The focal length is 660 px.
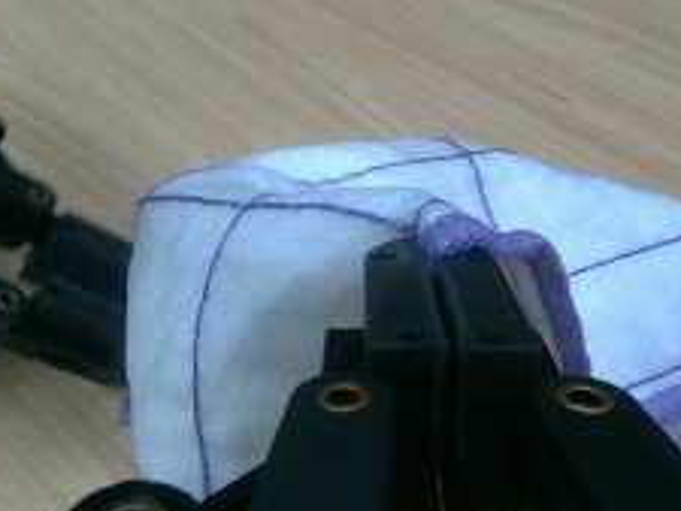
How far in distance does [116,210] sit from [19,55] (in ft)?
0.349

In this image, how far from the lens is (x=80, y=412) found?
18.0cm

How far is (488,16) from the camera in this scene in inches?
12.77

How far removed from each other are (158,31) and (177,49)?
0.017 m

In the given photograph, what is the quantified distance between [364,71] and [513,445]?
0.773 ft

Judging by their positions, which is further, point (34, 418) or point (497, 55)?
point (497, 55)

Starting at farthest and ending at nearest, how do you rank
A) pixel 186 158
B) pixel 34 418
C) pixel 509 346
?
pixel 186 158
pixel 34 418
pixel 509 346

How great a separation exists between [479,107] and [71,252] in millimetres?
178

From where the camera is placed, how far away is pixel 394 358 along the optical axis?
0.252 feet

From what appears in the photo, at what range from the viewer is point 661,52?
311 mm

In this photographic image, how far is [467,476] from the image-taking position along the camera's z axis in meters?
0.079

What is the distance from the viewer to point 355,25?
31.3 cm

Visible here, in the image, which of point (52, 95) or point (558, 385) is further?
point (52, 95)

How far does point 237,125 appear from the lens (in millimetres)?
261

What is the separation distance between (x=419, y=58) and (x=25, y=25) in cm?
17.7

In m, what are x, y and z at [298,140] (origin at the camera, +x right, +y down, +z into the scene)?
(-0.016, -0.045, 0.257)

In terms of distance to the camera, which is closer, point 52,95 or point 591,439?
point 591,439

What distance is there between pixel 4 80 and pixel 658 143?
0.885 ft

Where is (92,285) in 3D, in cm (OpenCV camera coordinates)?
(-6.2, 0.8, 16.7)

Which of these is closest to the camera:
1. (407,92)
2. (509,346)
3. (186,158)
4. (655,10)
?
(509,346)

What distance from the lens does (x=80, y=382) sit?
186mm

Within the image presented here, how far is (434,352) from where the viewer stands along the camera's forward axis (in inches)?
3.03

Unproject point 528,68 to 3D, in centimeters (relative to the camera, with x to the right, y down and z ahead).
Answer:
(8.5, -8.5, 29.7)
